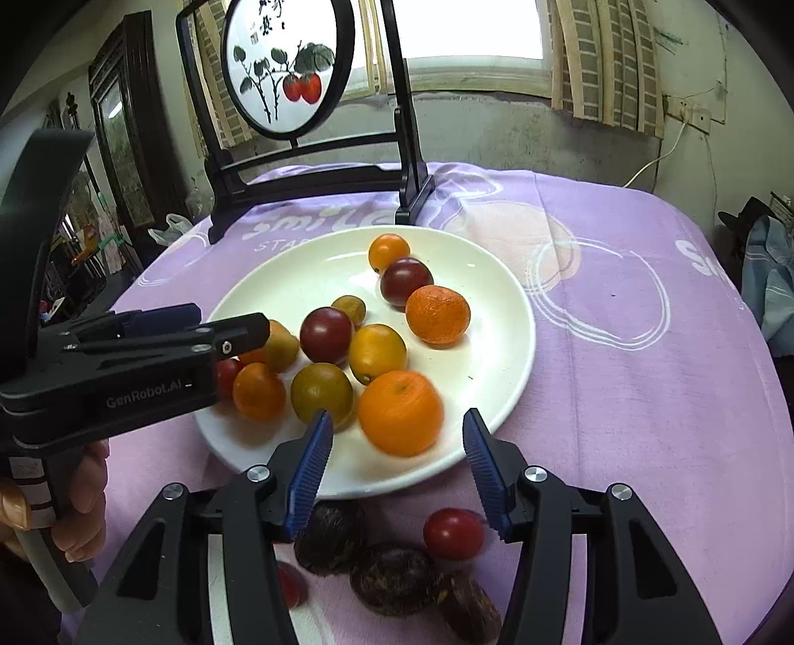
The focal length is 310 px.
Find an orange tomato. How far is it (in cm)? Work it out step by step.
Pixel: (390, 247)
Edge pixels: (369, 261), (404, 239)
Size in the image = √((404 - 369)² + (261 - 239)²) = 41 px
True size ≈ 3.7 cm
Distance = focal length × true size / size in the image = 310 × 3.7 / 41 = 28.0 cm
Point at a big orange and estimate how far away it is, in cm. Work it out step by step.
Pixel: (401, 408)
Edge pixels: (377, 377), (425, 449)
Size in the image = √((425 - 377)² + (449 - 377)²) = 87 px
True size ≈ 4.4 cm
Distance = focal length × true size / size in the image = 310 × 4.4 / 87 = 15.7 cm
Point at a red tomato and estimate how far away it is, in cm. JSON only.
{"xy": [453, 534], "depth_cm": 11.8}
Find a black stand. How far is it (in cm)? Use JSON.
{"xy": [235, 195], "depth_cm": 44.8}
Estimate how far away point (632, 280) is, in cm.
22.8
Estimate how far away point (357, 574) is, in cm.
11.2
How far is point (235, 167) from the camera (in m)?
0.399
